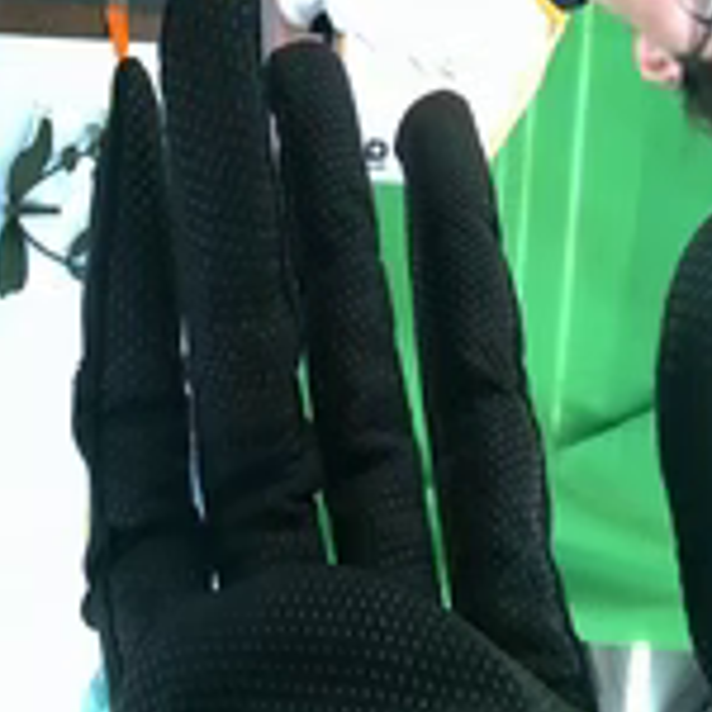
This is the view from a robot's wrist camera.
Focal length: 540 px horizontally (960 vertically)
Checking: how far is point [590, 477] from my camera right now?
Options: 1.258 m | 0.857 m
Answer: 1.258 m
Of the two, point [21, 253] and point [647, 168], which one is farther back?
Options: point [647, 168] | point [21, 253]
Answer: point [647, 168]
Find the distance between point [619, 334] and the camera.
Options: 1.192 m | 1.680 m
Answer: 1.192 m
